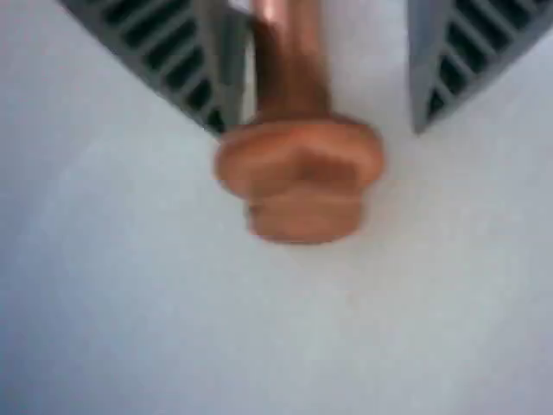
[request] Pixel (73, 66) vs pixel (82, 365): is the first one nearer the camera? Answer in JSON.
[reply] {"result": true}
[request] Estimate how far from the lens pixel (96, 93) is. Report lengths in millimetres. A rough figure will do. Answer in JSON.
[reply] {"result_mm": 90}
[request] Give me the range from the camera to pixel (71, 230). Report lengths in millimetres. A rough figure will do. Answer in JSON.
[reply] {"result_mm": 102}
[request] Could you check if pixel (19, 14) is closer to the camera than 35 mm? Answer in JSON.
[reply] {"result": false}
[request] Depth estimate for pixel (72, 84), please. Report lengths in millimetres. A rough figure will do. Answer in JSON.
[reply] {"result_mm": 89}
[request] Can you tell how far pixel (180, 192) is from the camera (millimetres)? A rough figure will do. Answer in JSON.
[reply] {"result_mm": 101}
